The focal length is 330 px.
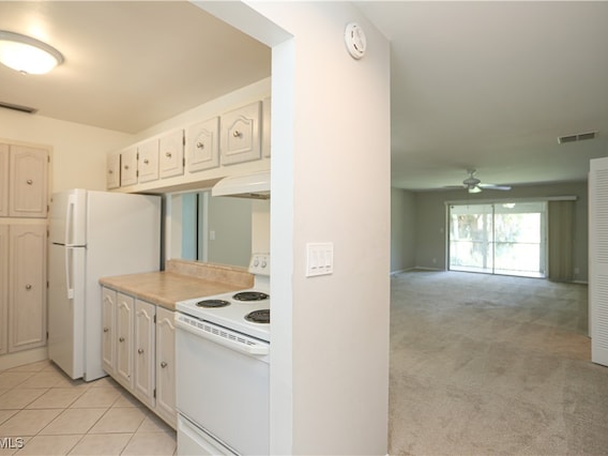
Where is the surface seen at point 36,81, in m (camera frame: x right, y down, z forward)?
(-2.09, -1.14, 2.49)

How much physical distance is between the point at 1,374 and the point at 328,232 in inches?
138

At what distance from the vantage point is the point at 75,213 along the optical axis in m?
2.72

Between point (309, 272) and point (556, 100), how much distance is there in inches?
109

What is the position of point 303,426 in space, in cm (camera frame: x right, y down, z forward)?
(0, 78, 128)

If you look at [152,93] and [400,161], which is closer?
[152,93]

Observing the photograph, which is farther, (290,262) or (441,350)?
(441,350)

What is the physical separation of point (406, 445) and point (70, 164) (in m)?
3.98

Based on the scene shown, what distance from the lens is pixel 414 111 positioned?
3.02m

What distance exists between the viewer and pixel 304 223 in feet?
4.19

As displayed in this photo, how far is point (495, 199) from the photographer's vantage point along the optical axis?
8.96 metres

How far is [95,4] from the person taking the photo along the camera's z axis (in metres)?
1.62

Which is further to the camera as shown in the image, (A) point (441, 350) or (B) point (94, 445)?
(A) point (441, 350)

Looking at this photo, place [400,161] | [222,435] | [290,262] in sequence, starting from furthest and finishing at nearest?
[400,161] → [222,435] → [290,262]

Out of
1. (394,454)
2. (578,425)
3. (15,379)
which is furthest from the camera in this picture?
(15,379)

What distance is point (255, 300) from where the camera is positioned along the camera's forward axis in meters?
2.04

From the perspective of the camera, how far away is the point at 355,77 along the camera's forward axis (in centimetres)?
155

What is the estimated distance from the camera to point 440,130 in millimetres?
3585

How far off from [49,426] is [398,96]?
11.5ft

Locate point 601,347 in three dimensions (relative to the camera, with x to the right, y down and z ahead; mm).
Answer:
(2918, 1175, 3335)

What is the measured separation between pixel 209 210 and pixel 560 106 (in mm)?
3265

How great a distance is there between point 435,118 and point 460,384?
2.42 metres

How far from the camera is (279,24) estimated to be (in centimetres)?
118
